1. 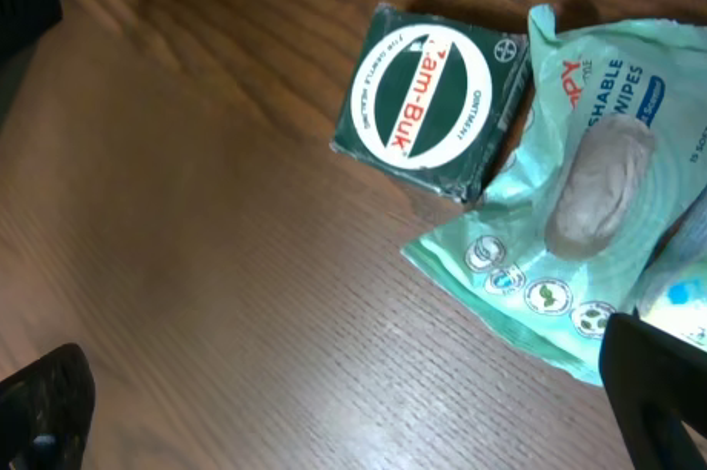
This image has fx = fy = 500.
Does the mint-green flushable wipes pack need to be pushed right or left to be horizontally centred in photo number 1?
Left
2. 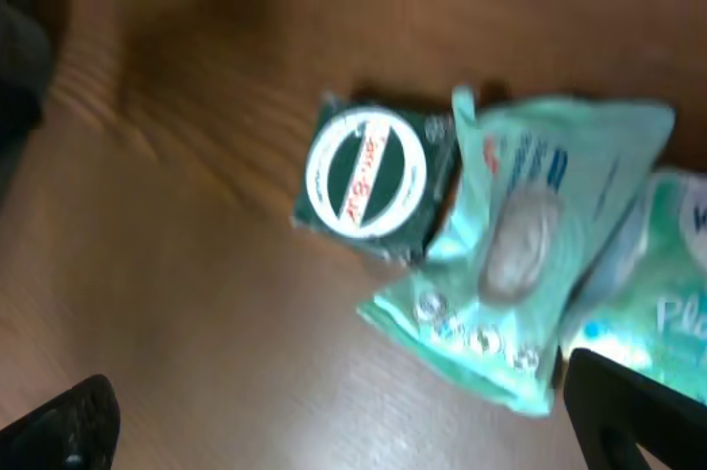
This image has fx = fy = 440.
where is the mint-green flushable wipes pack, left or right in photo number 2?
Right
